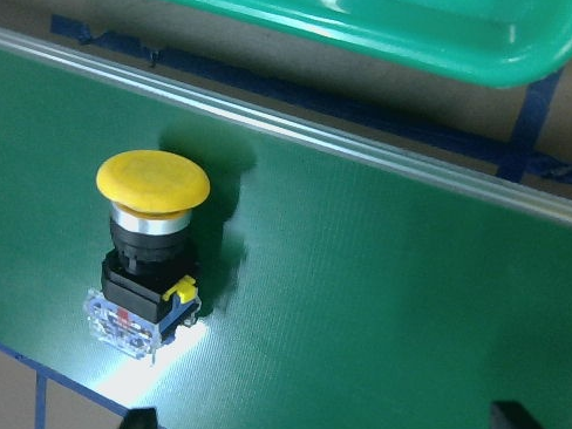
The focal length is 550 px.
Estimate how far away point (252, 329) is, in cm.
22.2
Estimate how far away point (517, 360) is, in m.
0.18
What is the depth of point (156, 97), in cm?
20.7
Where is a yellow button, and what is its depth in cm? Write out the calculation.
Position in the image: (151, 182)
Edge pixels: (96, 182), (209, 182)
Apparent size = 209 - 96 = 113 px
Actual size ~ 4.0 cm
Depth = focal length * actual size / apparent size = 550 * 4.0 / 113 = 19.5 cm
